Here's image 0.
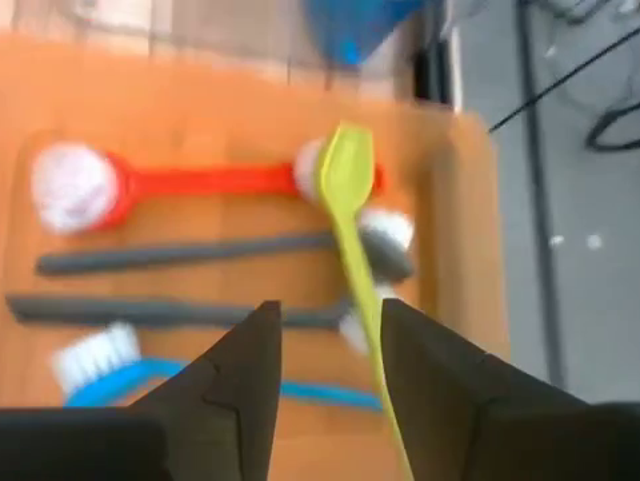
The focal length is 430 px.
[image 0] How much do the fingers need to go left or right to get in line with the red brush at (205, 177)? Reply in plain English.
It comes to 5.8 cm to the left.

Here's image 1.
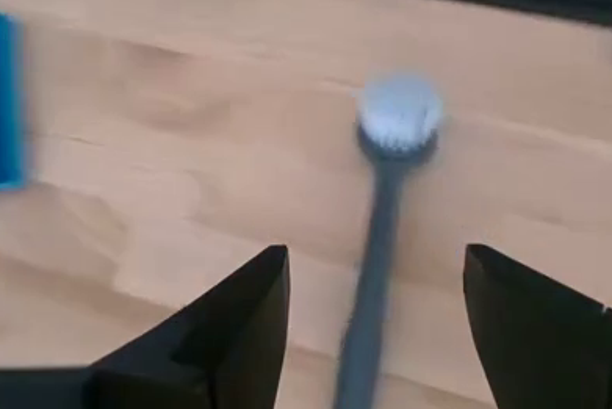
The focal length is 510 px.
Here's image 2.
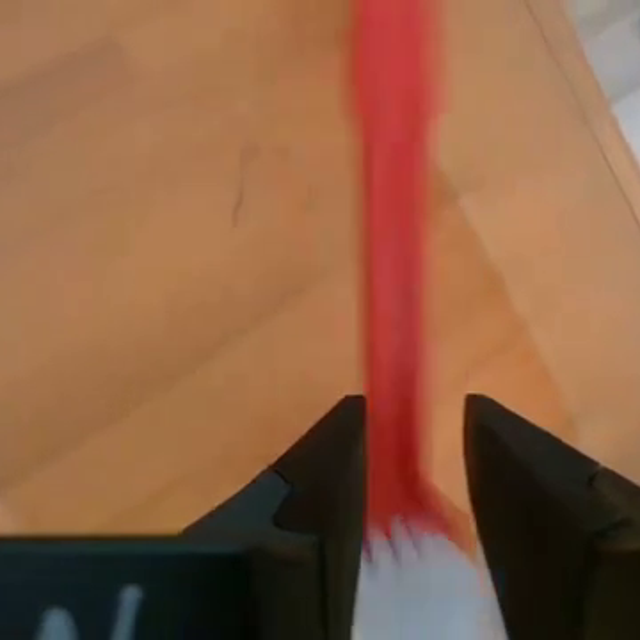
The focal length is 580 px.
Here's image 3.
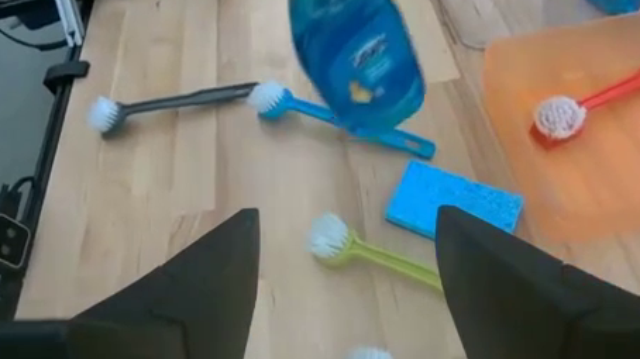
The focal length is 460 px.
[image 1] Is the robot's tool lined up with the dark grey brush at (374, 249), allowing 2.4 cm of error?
Nope

